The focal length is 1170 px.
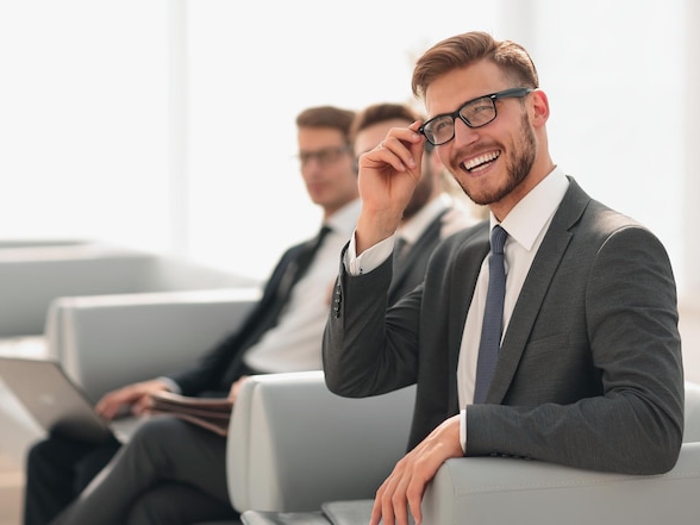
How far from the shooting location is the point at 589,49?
5161mm

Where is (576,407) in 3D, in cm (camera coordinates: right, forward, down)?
(34, 175, 22)

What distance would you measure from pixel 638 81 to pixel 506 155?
3059 millimetres

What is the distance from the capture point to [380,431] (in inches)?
101

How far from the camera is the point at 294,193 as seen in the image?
25.4 feet

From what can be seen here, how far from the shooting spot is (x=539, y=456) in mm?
1743

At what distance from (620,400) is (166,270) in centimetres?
403

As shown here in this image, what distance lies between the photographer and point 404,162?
2183 millimetres

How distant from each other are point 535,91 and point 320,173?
1671 mm

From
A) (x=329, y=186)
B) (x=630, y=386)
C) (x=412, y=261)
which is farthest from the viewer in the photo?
(x=329, y=186)

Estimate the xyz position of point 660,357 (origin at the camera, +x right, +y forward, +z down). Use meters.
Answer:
(0.46, 1.75, 0.14)

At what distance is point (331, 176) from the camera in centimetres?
370

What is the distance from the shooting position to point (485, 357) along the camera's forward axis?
2.06 m

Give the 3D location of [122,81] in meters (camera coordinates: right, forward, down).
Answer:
(-1.75, 8.98, -1.39)

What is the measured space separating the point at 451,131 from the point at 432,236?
98cm

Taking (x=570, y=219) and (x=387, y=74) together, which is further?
(x=387, y=74)

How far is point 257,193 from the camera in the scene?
315 inches

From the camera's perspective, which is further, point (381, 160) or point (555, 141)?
point (555, 141)

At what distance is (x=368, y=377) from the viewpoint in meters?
2.22

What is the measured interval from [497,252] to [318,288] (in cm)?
160

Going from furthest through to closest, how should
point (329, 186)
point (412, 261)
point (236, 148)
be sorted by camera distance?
point (236, 148) > point (329, 186) > point (412, 261)

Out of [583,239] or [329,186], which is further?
[329,186]

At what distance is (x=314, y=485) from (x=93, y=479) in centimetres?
124
